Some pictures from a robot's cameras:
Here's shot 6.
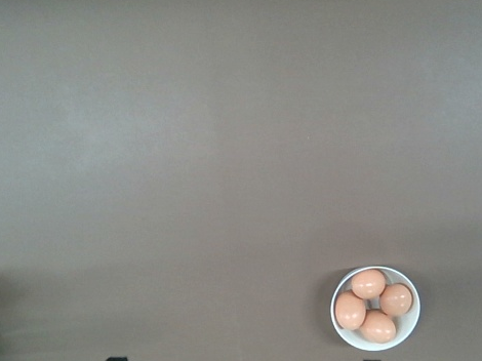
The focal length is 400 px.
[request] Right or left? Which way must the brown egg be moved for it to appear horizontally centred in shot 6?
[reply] left
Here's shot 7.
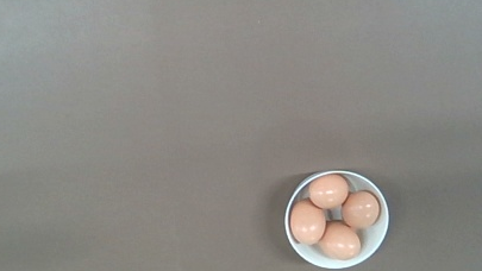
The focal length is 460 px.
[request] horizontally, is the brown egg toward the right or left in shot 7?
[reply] right
